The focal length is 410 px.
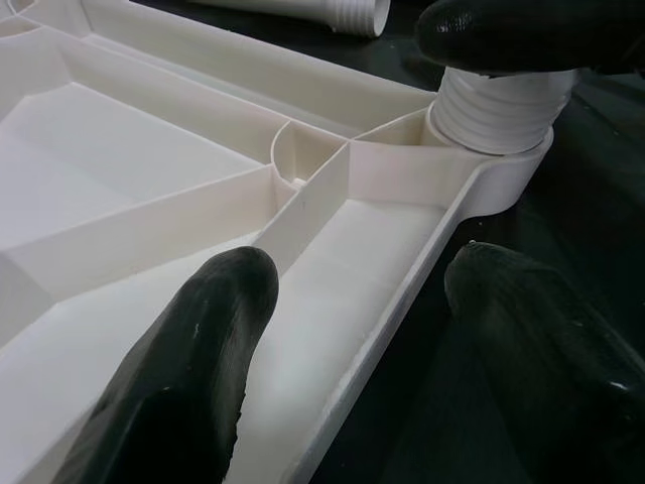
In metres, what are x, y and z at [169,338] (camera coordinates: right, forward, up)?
(-0.024, 0.062, -0.015)

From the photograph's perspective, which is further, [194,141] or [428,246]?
[194,141]

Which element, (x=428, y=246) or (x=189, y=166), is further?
(x=189, y=166)

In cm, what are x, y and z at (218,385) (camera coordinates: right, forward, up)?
(-1.7, 6.3, -2.2)

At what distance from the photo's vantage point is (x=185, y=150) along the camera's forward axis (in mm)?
213

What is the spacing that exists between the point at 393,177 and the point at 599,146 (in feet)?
0.399

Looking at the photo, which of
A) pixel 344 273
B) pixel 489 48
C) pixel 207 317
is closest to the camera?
pixel 207 317

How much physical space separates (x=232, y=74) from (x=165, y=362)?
0.227 meters

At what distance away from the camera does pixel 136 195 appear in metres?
0.192

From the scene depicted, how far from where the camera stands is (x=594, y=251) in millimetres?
172

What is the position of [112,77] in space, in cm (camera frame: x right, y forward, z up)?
(-12.4, 23.3, 9.5)

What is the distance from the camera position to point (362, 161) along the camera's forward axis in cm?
18.1

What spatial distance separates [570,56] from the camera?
11.7 centimetres

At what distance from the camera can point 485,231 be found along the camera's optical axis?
18.2 centimetres

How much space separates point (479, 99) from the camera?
15.4cm

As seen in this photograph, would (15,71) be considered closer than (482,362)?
No

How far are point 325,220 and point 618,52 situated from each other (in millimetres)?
116

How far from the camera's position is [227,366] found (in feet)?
0.222

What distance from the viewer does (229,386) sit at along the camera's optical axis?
0.227 ft

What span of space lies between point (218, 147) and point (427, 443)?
17.0cm

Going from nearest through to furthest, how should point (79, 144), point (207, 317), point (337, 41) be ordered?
point (207, 317), point (79, 144), point (337, 41)

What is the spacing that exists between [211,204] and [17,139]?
0.145 m

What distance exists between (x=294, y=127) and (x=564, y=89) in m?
0.107
